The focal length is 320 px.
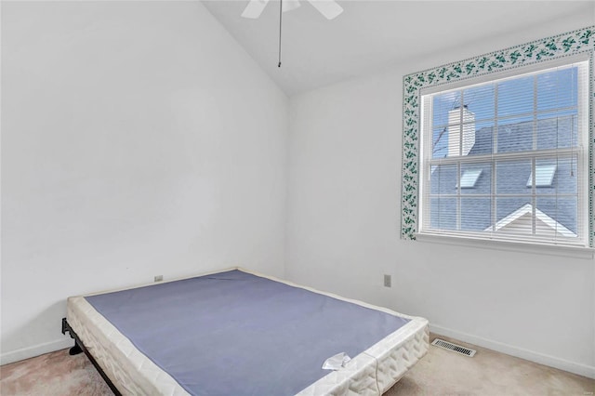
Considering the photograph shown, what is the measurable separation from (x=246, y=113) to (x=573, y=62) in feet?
9.23

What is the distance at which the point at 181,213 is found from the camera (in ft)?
10.1

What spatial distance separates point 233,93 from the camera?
3480 mm

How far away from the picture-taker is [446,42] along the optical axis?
2668 millimetres

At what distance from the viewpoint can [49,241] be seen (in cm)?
236

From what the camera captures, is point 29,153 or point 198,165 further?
point 198,165

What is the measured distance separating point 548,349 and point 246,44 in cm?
377

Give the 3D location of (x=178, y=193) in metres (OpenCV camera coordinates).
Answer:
(-1.12, -0.04, 3.05)

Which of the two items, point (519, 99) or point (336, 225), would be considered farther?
point (336, 225)

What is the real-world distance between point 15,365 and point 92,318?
746mm

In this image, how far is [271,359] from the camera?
1.56 meters

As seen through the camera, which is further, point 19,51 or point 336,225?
point 336,225

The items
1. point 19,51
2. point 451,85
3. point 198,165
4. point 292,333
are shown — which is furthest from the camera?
point 198,165

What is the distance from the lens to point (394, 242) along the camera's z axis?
9.89ft

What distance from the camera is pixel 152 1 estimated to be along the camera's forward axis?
9.36 ft

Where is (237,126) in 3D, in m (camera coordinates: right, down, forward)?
(-0.65, -0.78, 3.52)

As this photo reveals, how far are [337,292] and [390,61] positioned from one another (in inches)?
93.3

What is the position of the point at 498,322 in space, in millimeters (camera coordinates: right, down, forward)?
(1519, 937, 2438)

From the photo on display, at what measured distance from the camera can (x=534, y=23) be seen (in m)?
2.30

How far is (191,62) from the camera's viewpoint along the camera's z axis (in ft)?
10.3

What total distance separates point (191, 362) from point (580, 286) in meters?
2.45

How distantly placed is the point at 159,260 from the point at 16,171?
124 centimetres

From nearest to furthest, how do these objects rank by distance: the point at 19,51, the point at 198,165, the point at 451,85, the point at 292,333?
the point at 292,333 → the point at 19,51 → the point at 451,85 → the point at 198,165
